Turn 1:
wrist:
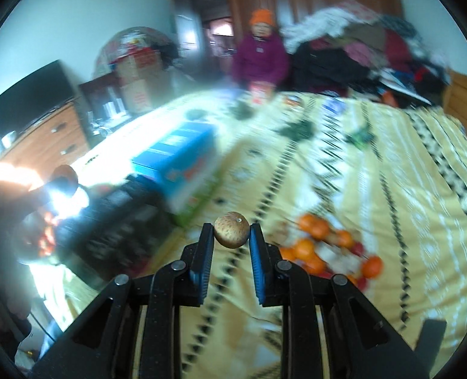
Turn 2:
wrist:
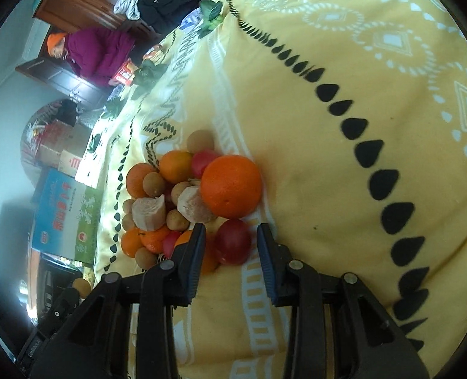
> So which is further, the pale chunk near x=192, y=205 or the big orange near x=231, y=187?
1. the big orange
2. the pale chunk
2. the pale chunk
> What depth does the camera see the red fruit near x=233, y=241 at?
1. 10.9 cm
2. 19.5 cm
1. 10.9 cm
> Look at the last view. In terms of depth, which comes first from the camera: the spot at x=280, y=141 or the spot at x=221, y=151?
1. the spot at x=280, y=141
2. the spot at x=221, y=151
1. the spot at x=280, y=141
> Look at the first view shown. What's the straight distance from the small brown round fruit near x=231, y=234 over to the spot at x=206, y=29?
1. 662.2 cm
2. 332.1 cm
2. 332.1 cm
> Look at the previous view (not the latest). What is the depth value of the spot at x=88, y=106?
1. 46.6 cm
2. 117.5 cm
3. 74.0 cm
2. 117.5 cm
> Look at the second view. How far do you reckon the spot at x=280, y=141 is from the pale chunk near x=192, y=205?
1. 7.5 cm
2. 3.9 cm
1. 7.5 cm
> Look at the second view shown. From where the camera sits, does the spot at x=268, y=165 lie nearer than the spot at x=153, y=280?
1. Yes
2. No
2. No
